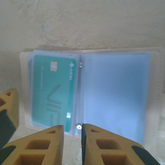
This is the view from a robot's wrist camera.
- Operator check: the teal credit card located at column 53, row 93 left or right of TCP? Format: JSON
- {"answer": "left"}
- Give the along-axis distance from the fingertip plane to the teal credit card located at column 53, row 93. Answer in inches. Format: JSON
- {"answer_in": 3}
